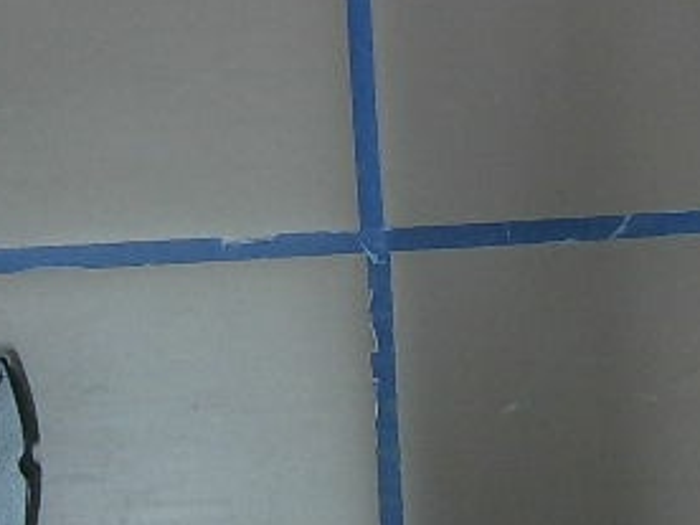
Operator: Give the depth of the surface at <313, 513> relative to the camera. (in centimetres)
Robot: 49.7 cm
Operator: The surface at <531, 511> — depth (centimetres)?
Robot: 49.5 cm
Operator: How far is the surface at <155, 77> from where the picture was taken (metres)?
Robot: 0.488 m
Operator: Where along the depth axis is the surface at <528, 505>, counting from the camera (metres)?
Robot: 0.495 m
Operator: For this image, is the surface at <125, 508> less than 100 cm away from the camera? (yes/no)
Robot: yes
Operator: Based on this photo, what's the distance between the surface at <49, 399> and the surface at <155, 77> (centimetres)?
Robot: 14.0 cm
